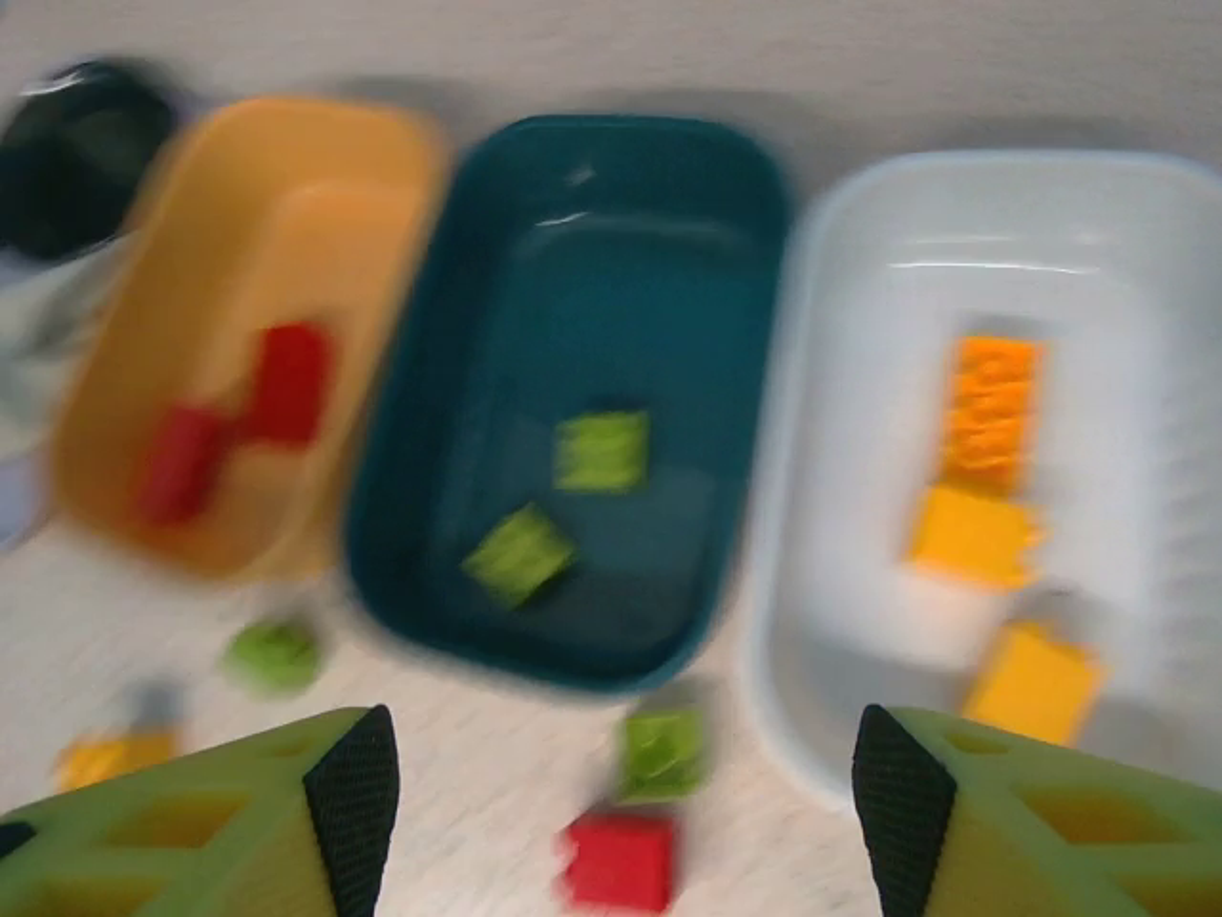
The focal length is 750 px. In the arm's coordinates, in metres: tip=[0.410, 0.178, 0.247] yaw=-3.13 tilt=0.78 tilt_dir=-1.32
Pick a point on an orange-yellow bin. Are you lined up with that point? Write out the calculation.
Orange-yellow bin: at (287, 211)
Going straight down, the gripper lands at: (749, 705)
Error right in the image ~ -0.252 m
Error up in the image ~ 0.277 m
Image right, in the arm's axes = (cos(yaw), sin(yaw)) = (cos(-3.13), sin(-3.13)) = (-1.000, -0.012)
Image up, in the arm's axes = (-sin(yaw), cos(yaw)) = (0.012, -1.000)
Move = error right * image right + error up * image up = -0.252 * (-1.000, -0.012) + 0.277 * (0.012, -1.000) = (0.255, -0.274) m
Goal = tip + move = (0.410, 0.178) + (0.255, -0.274) = (0.665, -0.096) m
Distance to move = sqrt(0.255**2 + (-0.274)**2) = 0.374 m
Lined up (within 0.02 m)? 0.374 >= 0.02, so no
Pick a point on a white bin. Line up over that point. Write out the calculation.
White bin: at (860, 383)
Going straight down, the gripper lands at: (749, 705)
Error right in the image ~ 0.057 m
Error up in the image ~ 0.137 m
Image right, in the arm's axes = (cos(yaw), sin(yaw)) = (cos(-3.13), sin(-3.13)) = (-1.000, -0.012)
Image up, in the arm's axes = (-sin(yaw), cos(yaw)) = (0.012, -1.000)
Move = error right * image right + error up * image up = 0.057 * (-1.000, -0.012) + 0.137 * (0.012, -1.000) = (-0.055, -0.138) m
Goal = tip + move = (0.410, 0.178) + (-0.055, -0.138) = (0.355, 0.040) m
Distance to move = sqrt((-0.055)**2 + (-0.138)**2) = 0.149 m
Lined up already (within 0.02 m)? 0.149 >= 0.02, so no
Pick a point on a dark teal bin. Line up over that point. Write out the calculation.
Dark teal bin: at (573, 289)
Going straight down, the gripper lands at: (749, 705)
Error right in the image ~ -0.078 m
Error up in the image ~ 0.203 m
Image right, in the arm's axes = (cos(yaw), sin(yaw)) = (cos(-3.13), sin(-3.13)) = (-1.000, -0.012)
Image up, in the arm's axes = (-sin(yaw), cos(yaw)) = (0.012, -1.000)
Move = error right * image right + error up * image up = -0.078 * (-1.000, -0.012) + 0.203 * (0.012, -1.000) = (0.080, -0.202) m
Goal = tip + move = (0.410, 0.178) + (0.080, -0.202) = (0.490, -0.024) m
Distance to move = sqrt(0.080**2 + (-0.202)**2) = 0.217 m
Lined up already (within 0.02 m)? 0.217 >= 0.02, so no
